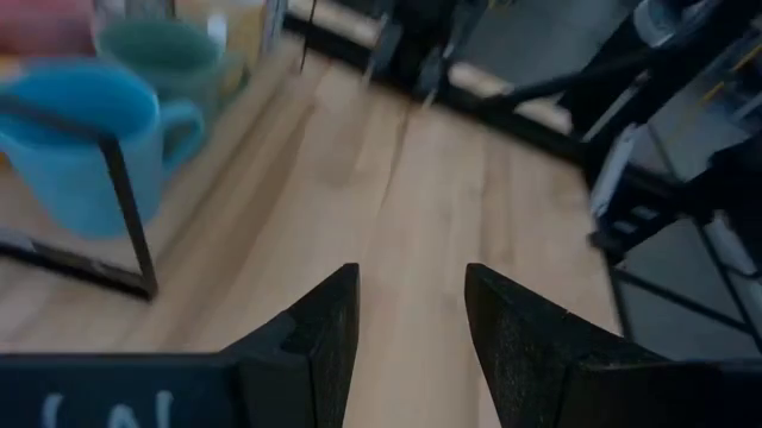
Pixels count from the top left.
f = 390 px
1. Going by the picture from the wrist, should the gripper shift up or shift down to point at the handle at (181, 112)?
Direction: up.
2. How far does the TCP still need to travel forward to reach the level of the blue mug at (86, 89)?
18.2 centimetres from the fingertips.
3. How far past the fingertips, in the pointing direction, is the handle at (181, 112)?
The handle at (181, 112): 19.5 centimetres.
4. I need to center on the blue mug at (86, 89). Shift left or right?
Left, I think.
5. Vertical misalignment, gripper frame, to the blue mug at (86, 89): how much and which way?
Around 4.9 centimetres up, I think.
6. In the photo, does the handle at (181, 112) appear to the left of the hand? Return a boolean.
True
